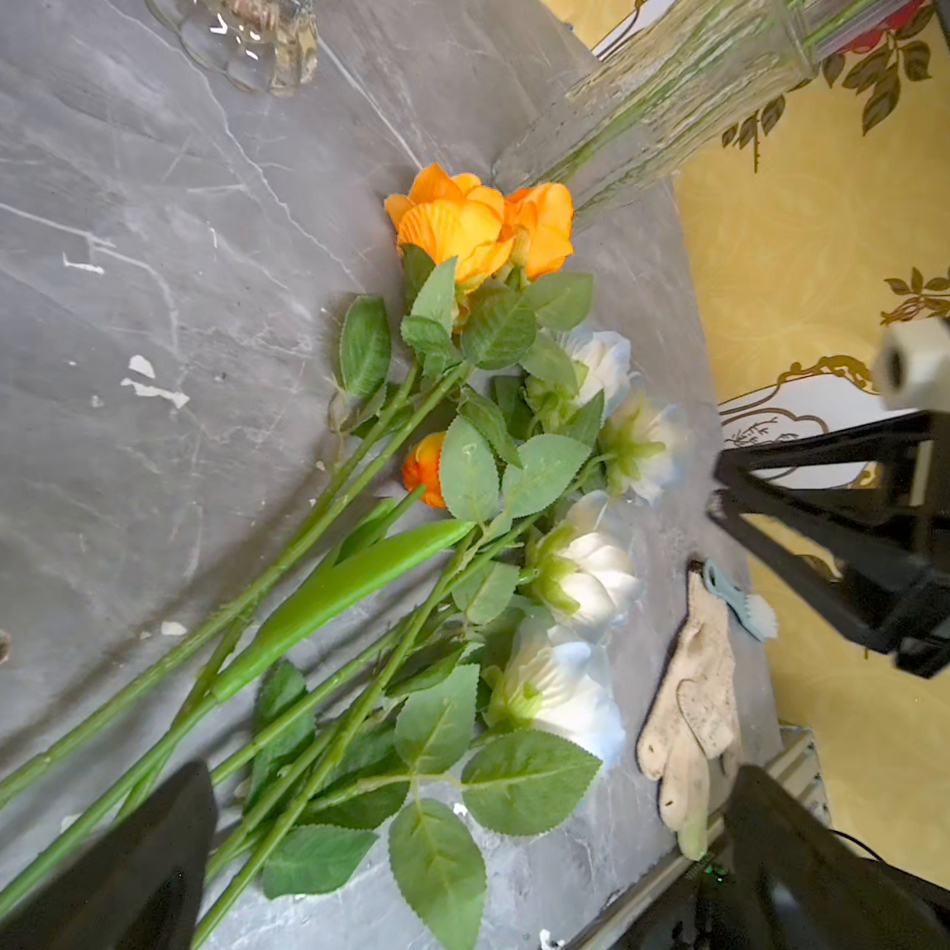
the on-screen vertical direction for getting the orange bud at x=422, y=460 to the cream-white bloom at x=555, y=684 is down
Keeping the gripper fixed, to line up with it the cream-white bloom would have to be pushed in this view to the left.
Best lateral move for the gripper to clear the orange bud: right.
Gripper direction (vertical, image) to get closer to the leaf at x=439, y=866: down.
